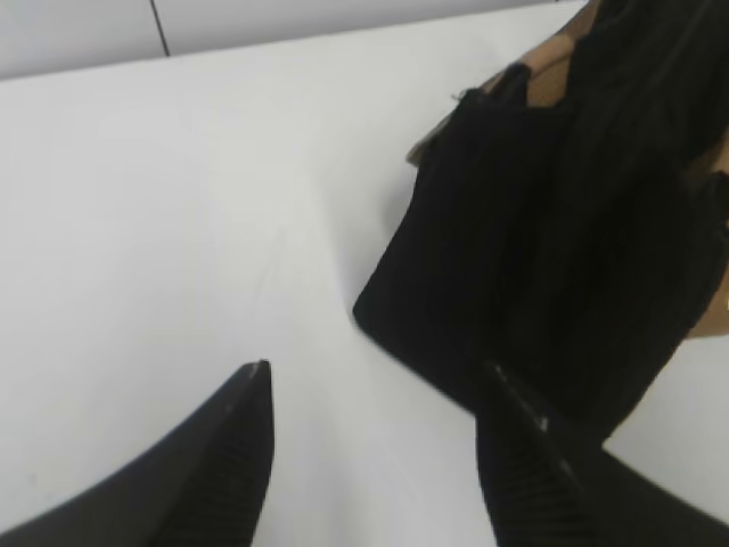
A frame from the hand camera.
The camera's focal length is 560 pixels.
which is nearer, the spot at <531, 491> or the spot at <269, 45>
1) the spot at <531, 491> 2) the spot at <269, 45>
1
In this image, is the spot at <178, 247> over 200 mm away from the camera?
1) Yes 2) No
1
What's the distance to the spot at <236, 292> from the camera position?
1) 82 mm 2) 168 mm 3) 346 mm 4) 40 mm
3
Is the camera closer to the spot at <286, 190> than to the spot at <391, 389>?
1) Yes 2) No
2
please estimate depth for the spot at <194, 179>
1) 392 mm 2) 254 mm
1
